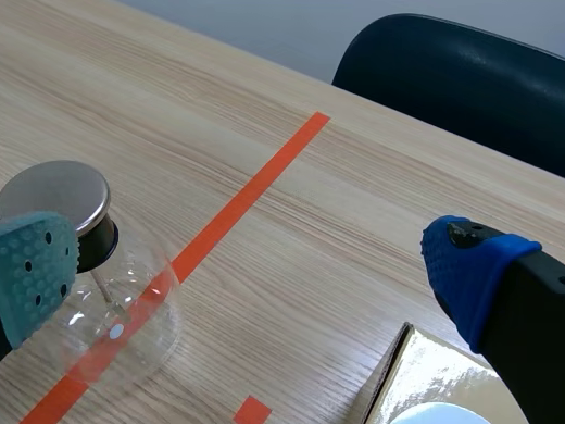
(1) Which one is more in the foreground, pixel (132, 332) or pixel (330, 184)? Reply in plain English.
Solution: Closer: pixel (132, 332)
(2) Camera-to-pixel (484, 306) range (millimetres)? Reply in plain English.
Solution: I'd say 90 millimetres.
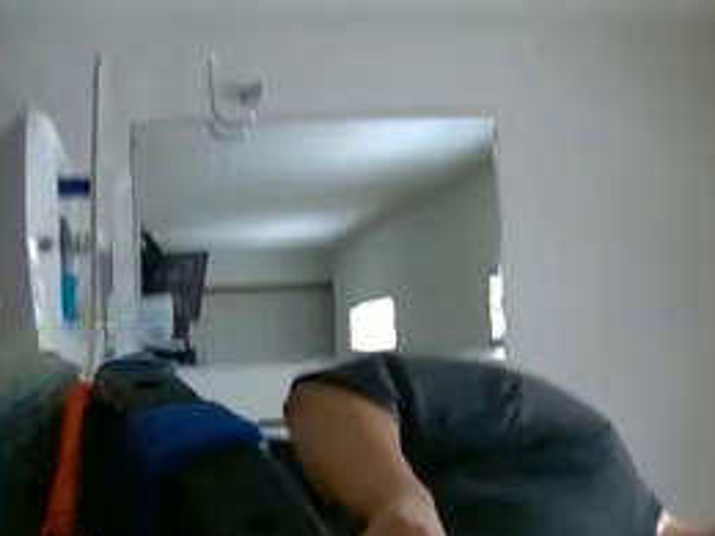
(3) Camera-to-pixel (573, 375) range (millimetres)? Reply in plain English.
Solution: I'd say 2842 millimetres.
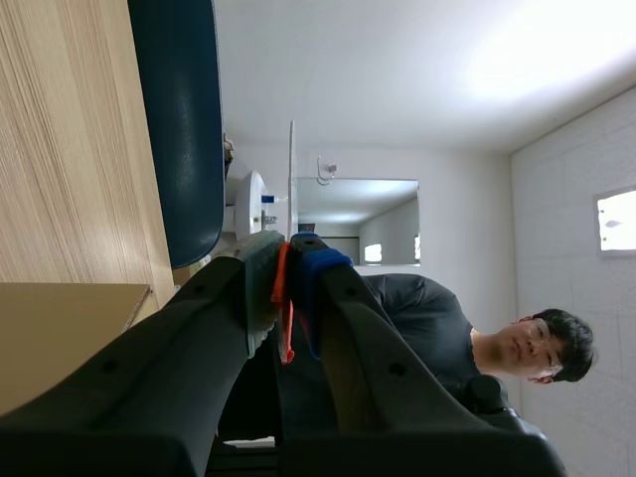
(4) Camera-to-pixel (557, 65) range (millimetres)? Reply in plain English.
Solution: I'd say 1698 millimetres.
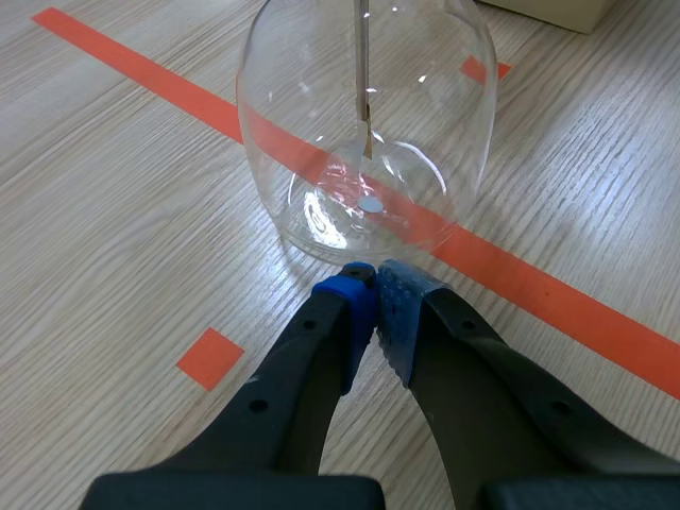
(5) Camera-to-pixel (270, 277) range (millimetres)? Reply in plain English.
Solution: I'd say 183 millimetres.
